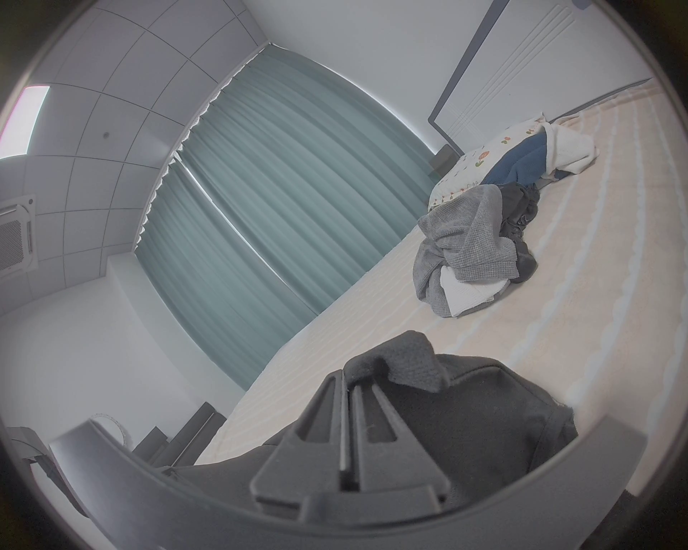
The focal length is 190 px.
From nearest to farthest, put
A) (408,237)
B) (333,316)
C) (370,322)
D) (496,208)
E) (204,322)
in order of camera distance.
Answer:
(496,208) → (370,322) → (333,316) → (408,237) → (204,322)

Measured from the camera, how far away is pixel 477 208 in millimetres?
244

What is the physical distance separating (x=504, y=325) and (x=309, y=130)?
1799 mm

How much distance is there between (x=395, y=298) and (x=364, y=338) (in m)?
0.142

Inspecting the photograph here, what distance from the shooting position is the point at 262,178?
1.452 meters

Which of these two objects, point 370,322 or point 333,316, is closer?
point 370,322

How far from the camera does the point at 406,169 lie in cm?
134.6

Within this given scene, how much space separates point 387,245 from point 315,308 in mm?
843

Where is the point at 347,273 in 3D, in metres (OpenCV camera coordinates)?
(0.032, -0.020, 1.569)

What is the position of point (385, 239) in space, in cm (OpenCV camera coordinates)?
(33.9, -29.6, 147.6)

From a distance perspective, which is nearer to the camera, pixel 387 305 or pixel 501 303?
pixel 501 303

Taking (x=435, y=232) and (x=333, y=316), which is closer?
(x=435, y=232)

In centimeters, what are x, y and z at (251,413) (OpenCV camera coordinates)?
(-36.5, 54.7, 58.6)

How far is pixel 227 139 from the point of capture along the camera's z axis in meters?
1.398

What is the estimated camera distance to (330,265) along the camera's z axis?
156.8 cm

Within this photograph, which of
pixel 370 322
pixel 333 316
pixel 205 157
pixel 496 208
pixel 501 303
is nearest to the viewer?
pixel 501 303

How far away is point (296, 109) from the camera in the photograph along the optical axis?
1.283m

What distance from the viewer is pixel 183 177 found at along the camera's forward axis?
1528 millimetres

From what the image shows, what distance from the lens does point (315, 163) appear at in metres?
1.387

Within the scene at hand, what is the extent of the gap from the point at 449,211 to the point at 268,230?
154.7cm

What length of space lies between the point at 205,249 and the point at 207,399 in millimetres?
1711

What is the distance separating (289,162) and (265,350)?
1.879 meters

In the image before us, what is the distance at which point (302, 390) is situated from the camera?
462mm
